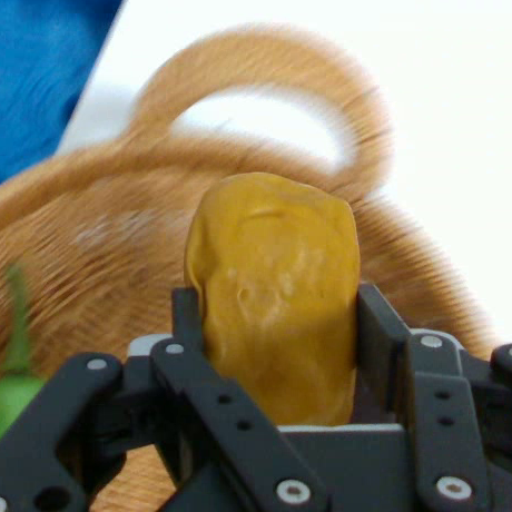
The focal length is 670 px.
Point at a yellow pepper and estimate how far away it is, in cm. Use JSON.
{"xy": [273, 245], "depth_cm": 17.8}
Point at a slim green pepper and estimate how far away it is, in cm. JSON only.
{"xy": [3, 401], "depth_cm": 29.8}
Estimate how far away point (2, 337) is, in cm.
32.2
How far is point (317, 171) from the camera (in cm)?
29.1
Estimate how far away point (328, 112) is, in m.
0.263
